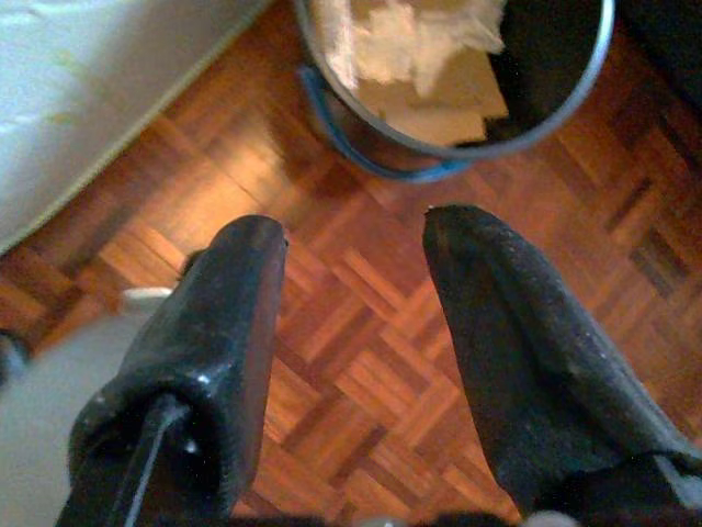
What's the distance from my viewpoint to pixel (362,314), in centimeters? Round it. 65 centimeters
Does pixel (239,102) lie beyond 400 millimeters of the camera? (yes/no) yes
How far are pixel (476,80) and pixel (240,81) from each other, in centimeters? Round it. 31 centimeters
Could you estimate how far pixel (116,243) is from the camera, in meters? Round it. 0.59 meters
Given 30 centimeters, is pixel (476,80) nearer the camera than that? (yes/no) no
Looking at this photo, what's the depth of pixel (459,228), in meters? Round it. 0.08 meters
